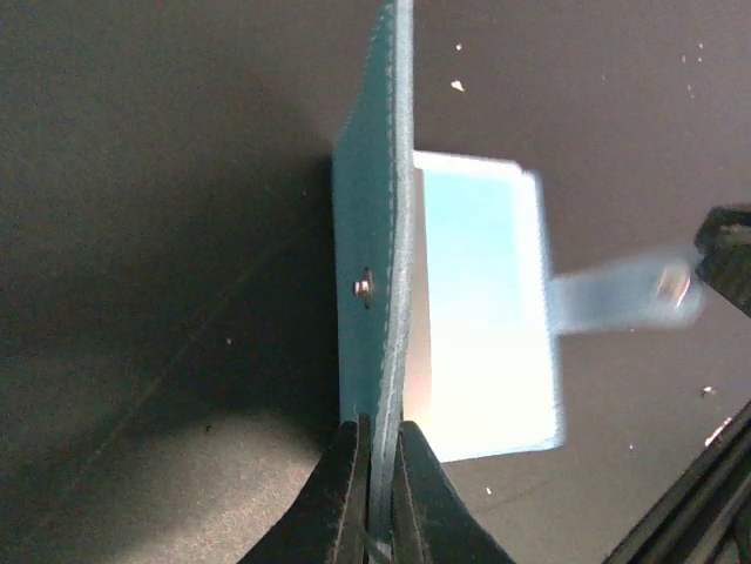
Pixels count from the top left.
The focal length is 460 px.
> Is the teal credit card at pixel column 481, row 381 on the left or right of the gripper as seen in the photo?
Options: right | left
right
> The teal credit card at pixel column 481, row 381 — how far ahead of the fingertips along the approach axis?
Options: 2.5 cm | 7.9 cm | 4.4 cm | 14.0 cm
4.4 cm
